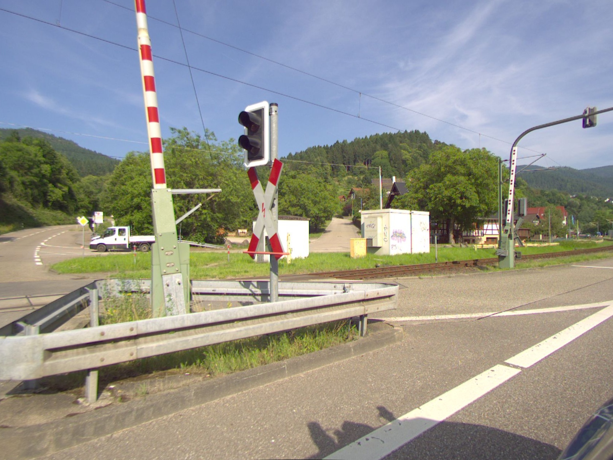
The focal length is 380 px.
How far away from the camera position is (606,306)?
7586mm

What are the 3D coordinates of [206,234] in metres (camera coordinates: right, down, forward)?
(-12.66, 0.52, 47.81)

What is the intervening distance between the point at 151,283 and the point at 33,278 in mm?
5614

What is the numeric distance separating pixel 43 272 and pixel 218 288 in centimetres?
1103

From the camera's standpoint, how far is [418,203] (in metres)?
48.9

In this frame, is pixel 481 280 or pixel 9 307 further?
pixel 481 280

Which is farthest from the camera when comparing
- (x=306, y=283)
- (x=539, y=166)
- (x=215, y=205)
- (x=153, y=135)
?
(x=215, y=205)

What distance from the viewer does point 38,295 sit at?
8.70 meters

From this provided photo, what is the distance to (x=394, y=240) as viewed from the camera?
2516 cm

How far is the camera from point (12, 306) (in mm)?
7148

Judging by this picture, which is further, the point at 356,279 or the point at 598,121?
the point at 598,121

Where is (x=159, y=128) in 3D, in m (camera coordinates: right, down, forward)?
(-1.99, -1.32, 5.08)

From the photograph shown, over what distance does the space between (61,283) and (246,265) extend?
710cm

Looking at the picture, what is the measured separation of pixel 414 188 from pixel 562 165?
852 inches

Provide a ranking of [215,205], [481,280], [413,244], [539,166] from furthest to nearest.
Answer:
[215,205], [539,166], [413,244], [481,280]

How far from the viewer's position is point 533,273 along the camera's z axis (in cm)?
1396

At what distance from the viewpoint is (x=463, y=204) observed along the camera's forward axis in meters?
50.4

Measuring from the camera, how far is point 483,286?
1048cm

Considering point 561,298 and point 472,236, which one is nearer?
point 561,298

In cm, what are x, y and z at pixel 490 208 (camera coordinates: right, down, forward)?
(2537, -283, 5290)

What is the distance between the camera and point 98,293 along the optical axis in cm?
580

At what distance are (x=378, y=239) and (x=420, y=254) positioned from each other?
10.3 ft

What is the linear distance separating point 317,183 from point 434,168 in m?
28.0
